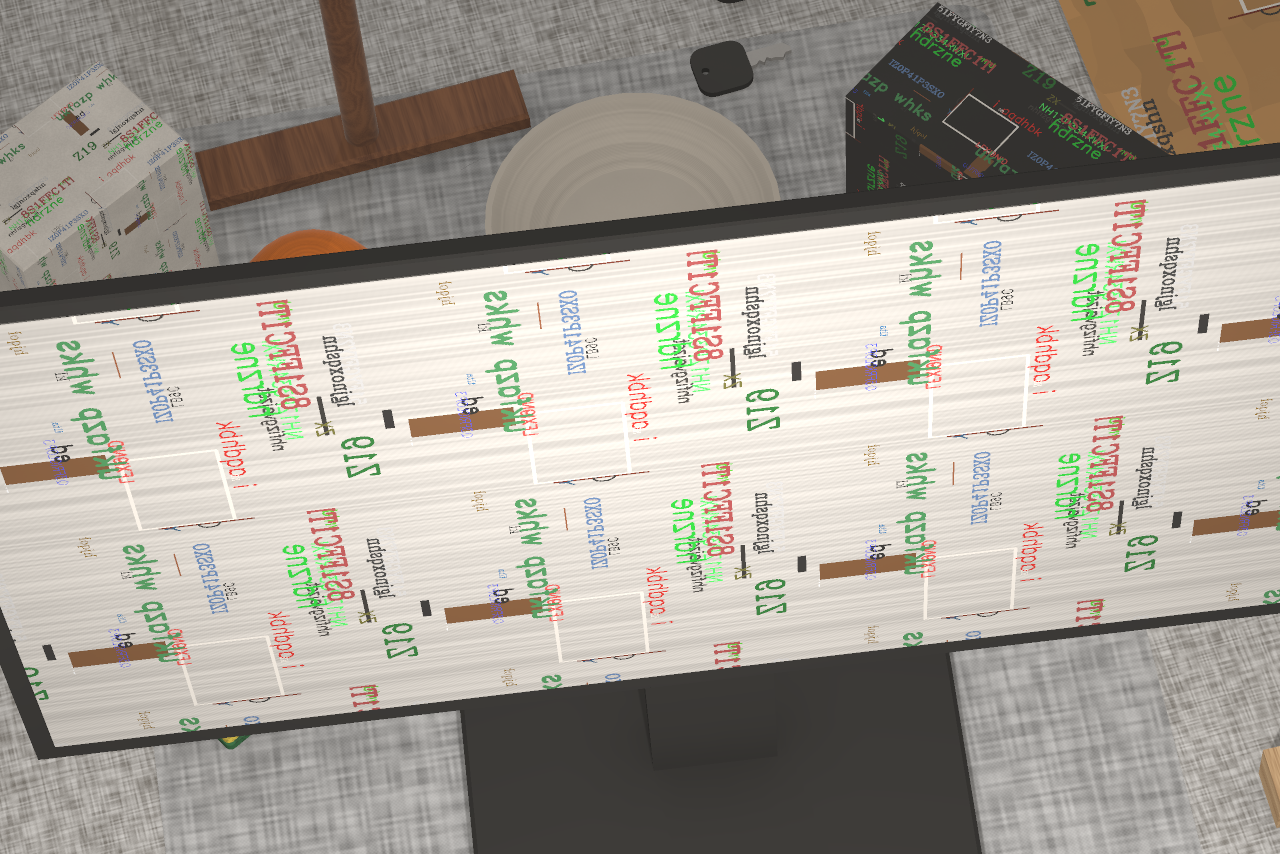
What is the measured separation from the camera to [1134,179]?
4.752 feet

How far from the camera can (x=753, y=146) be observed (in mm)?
1987

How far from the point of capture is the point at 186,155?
1845 millimetres

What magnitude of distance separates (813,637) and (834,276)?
280mm

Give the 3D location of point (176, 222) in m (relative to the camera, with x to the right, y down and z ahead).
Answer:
(-0.208, -0.092, 1.876)

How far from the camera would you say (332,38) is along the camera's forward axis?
1.934m

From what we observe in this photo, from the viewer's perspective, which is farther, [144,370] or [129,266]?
[129,266]

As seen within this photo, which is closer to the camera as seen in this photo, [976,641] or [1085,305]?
[1085,305]

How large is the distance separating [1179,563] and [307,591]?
1.167ft

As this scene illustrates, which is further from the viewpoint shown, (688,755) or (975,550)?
(688,755)

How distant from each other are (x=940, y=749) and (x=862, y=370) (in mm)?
344

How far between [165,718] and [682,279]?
370mm

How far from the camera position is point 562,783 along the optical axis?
6.035 feet

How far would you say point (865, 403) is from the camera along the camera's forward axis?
61.47 inches

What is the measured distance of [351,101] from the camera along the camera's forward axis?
1.976 m

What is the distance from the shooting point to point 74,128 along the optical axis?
184.7 centimetres

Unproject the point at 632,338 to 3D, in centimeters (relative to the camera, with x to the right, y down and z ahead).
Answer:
(-0.3, -3.2, 150.3)
